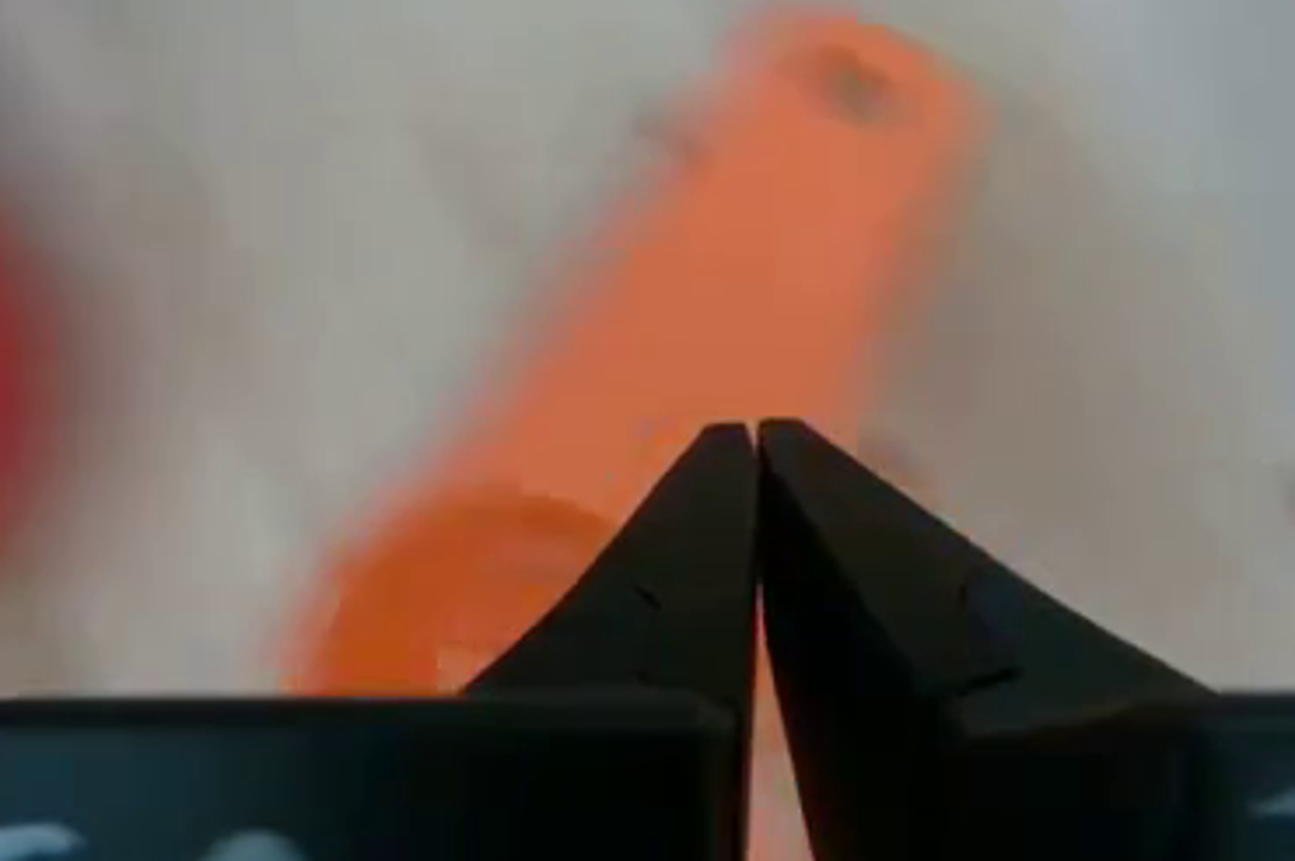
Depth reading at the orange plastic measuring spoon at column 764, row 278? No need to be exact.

16cm.

